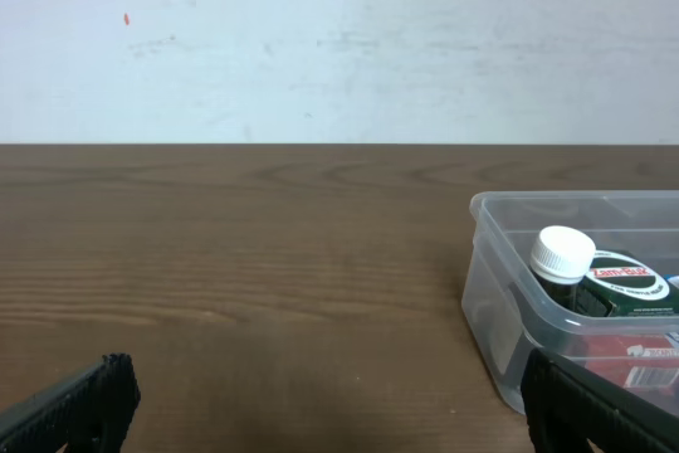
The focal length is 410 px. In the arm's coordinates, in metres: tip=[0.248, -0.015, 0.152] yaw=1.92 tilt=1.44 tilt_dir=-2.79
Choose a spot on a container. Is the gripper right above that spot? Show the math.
Container: pixel (653, 354)
Going straight down, the gripper lands: below the picture
Offset right in the picture ≈ 0.188 m
Offset up in the picture ≈ 0.088 m
Picture right, in the arm's axes = (cos(yaw), sin(yaw)) = (cos(1.92), sin(1.92)) = (-0.342, 0.940)
Picture up, in the arm's axes = (-sin(yaw), cos(yaw)) = (-0.940, -0.342)
Move = offset right * picture right + offset up * picture up = 0.188 * (-0.342, 0.940) + 0.088 * (-0.940, -0.342) = (-0.147, 0.147) m
New position = tip + move = (0.248, -0.015) + (-0.147, 0.147) = (0.101, 0.132) m
Distance to move = sqrt((-0.147)^2 + 0.147^2) = 0.208 m
Lined up (within 0.02 m)? 0.208 >= 0.02, so no
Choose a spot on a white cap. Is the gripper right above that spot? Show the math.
White cap: pixel (563, 249)
Going straight down, the gripper lands: below the picture
Offset right in the picture ≈ 0.137 m
Offset up in the picture ≈ 0.120 m
Picture right, in the arm's axes = (cos(yaw), sin(yaw)) = (cos(1.92), sin(1.92)) = (-0.342, 0.940)
Picture up, in the arm's axes = (-sin(yaw), cos(yaw)) = (-0.940, -0.342)
Move = offset right * picture right + offset up * picture up = 0.137 * (-0.342, 0.940) + 0.120 * (-0.940, -0.342) = (-0.160, 0.088) m
New position = tip + move = (0.248, -0.015) + (-0.160, 0.088) = (0.088, 0.073) m
Distance to move = sqrt((-0.160)^2 + 0.088^2) = 0.183 m
Lined up (within 0.02 m)? 0.183 >= 0.02, so no
